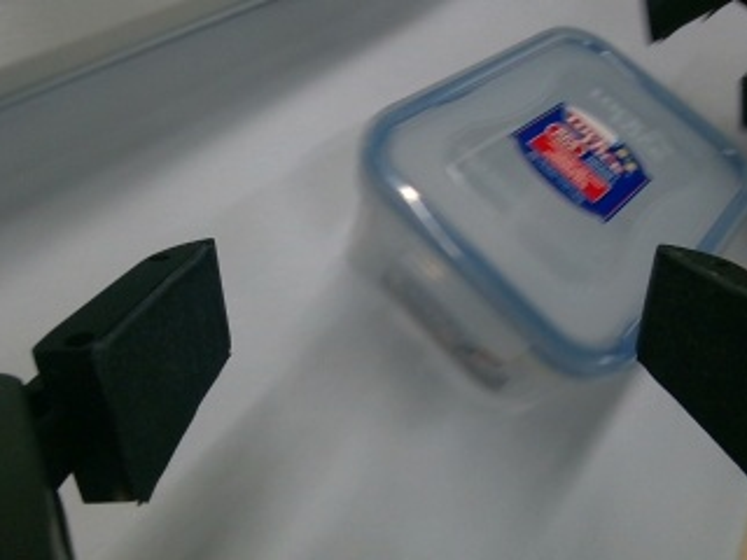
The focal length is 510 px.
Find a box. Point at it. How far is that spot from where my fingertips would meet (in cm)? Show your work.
Where the fingertips would meet: at (444, 289), depth ≈ 11.2 cm
Box: at (556, 185), depth ≈ 14.1 cm
Forward = object depth − fingertip depth = 14.1 − 11.2 = 2.9 cm
Right of the fingertips ≈ 3.4 cm
Down from the fingertips ≈ -2.8 cm
Total distance = √(forward² + right² + down²) = √(2.9² + 3.4² + (-2.8)²) = 5.3 cm
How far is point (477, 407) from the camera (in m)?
0.158
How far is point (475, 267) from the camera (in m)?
0.121
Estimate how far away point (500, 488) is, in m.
0.147
